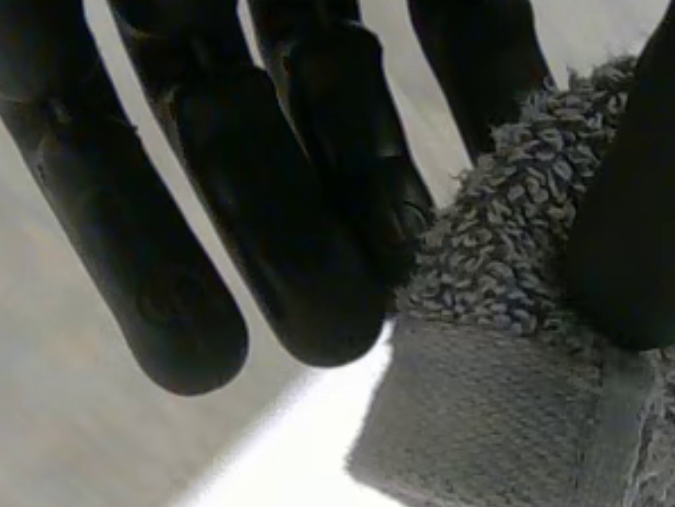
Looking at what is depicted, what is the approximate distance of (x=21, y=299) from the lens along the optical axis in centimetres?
66.4

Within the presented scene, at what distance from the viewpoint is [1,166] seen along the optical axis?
2.124ft

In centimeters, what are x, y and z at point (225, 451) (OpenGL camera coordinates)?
(-8.5, -15.2, -67.7)

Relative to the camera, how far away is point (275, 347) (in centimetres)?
72.8

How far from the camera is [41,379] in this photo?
676 mm

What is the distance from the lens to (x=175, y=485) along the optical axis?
694mm

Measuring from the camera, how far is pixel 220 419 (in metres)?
0.722

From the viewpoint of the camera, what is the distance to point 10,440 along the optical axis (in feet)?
2.217

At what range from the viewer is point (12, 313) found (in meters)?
0.664

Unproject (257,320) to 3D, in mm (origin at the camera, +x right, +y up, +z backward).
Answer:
(-63, -55, -722)

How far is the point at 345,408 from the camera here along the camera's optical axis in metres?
0.590
